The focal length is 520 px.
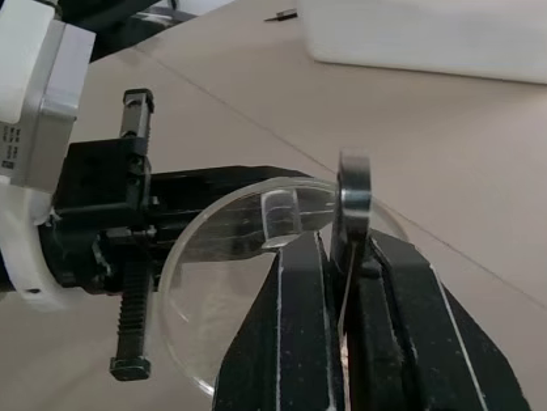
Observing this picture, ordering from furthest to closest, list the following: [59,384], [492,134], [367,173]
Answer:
[492,134]
[59,384]
[367,173]

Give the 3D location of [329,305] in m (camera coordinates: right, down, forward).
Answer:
(0.008, 0.014, 0.070)

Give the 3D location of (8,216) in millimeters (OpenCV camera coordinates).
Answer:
(-86, 4, 170)

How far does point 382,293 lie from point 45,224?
0.482 ft

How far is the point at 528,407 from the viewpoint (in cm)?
5.8

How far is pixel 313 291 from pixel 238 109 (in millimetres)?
395

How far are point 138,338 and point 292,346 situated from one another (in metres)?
0.127

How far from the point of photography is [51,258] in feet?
0.622

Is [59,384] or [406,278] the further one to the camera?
[59,384]

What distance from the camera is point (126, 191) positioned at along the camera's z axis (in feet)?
0.593

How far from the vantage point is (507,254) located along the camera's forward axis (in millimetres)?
280

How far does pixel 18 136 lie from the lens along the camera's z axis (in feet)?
0.479

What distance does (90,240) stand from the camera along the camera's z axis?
186mm

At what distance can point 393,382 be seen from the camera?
60 millimetres

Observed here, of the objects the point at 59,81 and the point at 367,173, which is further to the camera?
the point at 59,81

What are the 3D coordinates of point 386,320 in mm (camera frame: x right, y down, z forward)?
(15, 15, 67)

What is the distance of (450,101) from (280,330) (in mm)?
387

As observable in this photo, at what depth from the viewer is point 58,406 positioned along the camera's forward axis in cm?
24.7

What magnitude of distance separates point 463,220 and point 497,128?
0.105 meters

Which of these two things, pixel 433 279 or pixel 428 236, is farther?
pixel 428 236

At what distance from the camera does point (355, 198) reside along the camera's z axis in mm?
67

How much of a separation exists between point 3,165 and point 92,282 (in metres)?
0.059

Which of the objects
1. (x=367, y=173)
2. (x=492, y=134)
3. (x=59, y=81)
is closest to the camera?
(x=367, y=173)
